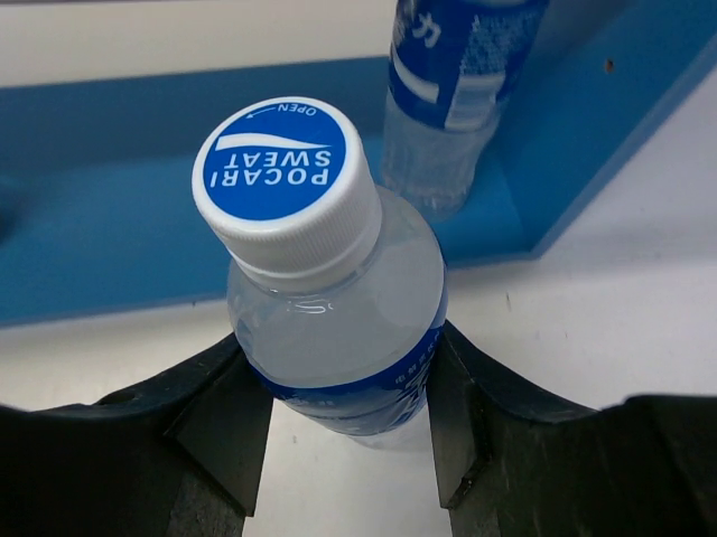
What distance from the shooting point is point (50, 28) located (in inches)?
14.93

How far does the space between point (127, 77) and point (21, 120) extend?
0.082 metres

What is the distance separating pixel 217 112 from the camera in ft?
1.113

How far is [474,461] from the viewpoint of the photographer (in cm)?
7.2

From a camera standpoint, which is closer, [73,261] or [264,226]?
[264,226]

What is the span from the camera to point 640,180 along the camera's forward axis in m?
0.347

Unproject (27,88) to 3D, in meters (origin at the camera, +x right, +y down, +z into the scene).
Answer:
(-0.265, -0.138, 0.339)

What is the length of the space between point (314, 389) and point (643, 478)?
72mm

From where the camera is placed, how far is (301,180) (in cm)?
6.7

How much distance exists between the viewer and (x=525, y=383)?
8.5 centimetres

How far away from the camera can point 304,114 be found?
0.242 feet

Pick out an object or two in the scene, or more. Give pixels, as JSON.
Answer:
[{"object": "water bottle", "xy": [325, 324]}]

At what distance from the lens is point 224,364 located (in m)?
0.095

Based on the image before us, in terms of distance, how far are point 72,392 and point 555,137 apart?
323mm

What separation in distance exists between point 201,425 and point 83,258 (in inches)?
10.23

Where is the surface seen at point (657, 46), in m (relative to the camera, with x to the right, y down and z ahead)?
(0.116, -0.088, 0.174)

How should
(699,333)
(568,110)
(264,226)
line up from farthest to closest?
(699,333) > (568,110) > (264,226)

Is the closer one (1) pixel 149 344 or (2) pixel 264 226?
(2) pixel 264 226
